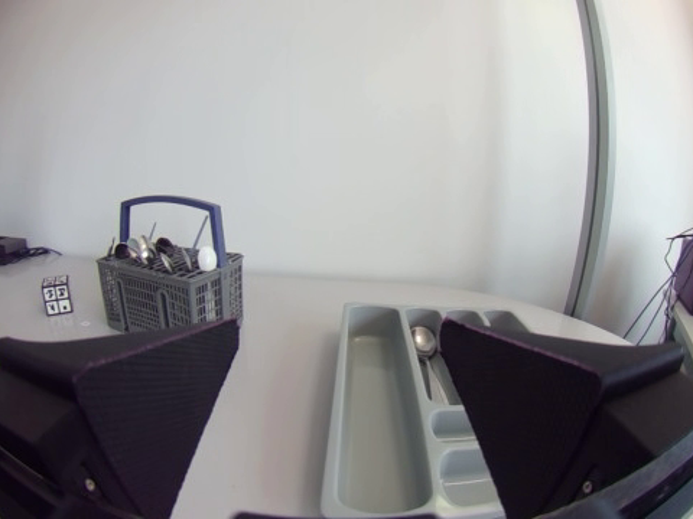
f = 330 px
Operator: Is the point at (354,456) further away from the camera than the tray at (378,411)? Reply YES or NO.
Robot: NO
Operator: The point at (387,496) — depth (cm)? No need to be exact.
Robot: about 23 cm
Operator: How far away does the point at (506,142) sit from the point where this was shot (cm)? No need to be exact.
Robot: about 74 cm
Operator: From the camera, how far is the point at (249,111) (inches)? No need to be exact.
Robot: about 28 in
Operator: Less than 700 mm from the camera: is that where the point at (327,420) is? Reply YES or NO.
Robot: YES
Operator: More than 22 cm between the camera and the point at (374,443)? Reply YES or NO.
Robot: YES
